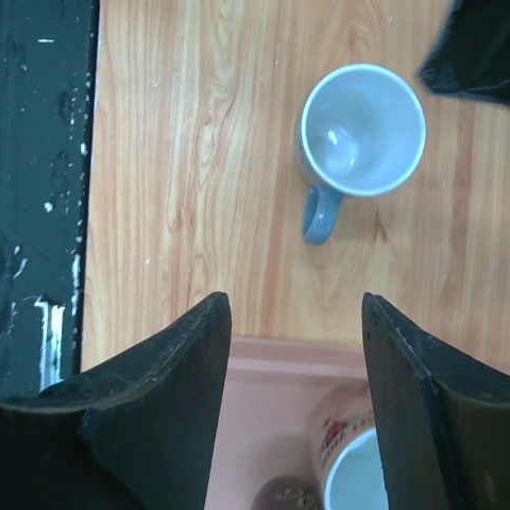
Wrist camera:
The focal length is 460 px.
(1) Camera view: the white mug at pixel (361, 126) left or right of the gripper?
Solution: right
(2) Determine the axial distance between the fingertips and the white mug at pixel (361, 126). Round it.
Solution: 17cm
